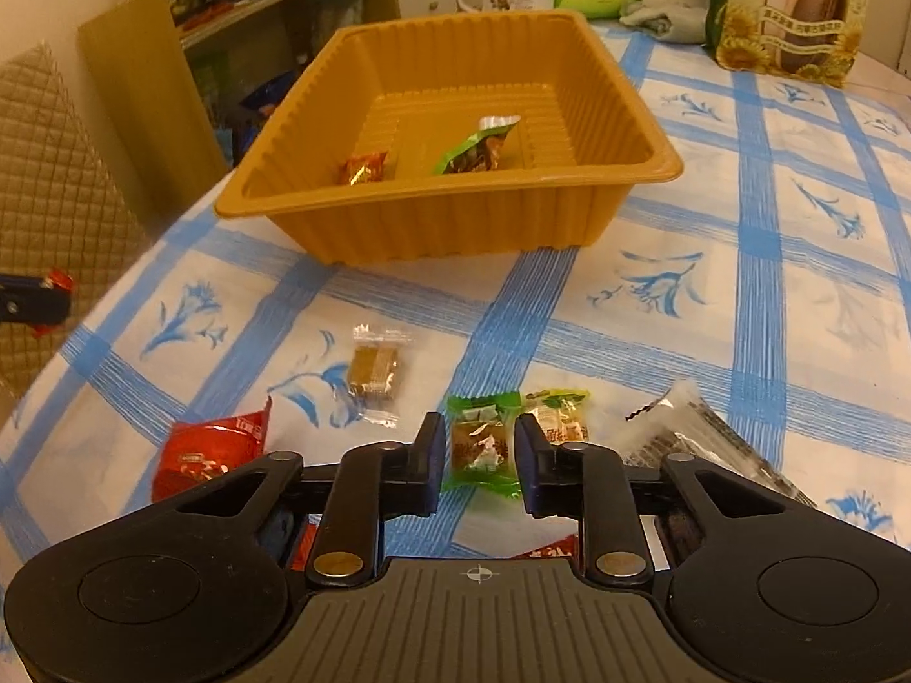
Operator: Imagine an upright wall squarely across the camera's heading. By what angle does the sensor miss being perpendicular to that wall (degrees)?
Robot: 37 deg
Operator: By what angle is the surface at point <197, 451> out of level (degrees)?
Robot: 4 deg
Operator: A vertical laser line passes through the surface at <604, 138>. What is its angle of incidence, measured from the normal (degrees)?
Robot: 76 deg
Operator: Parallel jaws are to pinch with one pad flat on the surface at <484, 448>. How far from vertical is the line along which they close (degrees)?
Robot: 7 deg
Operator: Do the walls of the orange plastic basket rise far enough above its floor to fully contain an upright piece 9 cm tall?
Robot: no
